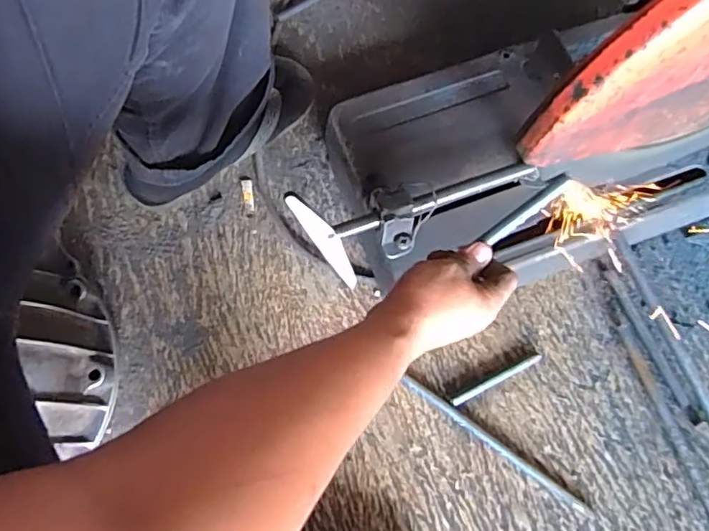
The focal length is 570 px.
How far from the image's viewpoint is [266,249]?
0.667m

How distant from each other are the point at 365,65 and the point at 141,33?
42.5 cm

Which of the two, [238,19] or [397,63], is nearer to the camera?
[238,19]

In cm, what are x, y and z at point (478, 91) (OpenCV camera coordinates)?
(14.2, -20.0, 65.8)

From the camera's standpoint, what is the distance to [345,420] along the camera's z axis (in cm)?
30.9

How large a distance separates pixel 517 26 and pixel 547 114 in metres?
0.471

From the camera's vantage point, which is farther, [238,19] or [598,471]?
[598,471]

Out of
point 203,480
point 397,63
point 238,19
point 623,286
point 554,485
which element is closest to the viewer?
point 203,480

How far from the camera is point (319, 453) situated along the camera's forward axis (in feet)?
0.932

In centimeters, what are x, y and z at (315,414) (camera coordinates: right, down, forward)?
(-2.0, 7.7, 29.2)

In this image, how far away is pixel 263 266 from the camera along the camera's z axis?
66.1cm

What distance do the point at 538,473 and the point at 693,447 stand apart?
0.167 metres

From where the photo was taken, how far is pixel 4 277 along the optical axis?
37.8 cm

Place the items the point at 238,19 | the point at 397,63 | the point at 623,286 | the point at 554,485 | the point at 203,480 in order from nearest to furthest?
the point at 203,480 → the point at 238,19 → the point at 554,485 → the point at 623,286 → the point at 397,63

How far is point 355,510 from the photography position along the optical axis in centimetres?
59.1

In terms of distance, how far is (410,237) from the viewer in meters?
0.589

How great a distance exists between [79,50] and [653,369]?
62.3 cm

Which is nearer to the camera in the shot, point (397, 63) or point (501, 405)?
point (501, 405)

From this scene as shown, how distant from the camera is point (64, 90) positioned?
34.7 centimetres

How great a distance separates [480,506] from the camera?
0.595 m

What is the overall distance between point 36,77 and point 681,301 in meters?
0.667

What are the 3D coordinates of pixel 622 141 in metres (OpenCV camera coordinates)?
(0.169, -0.078, 0.365)

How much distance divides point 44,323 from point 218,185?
0.251 metres
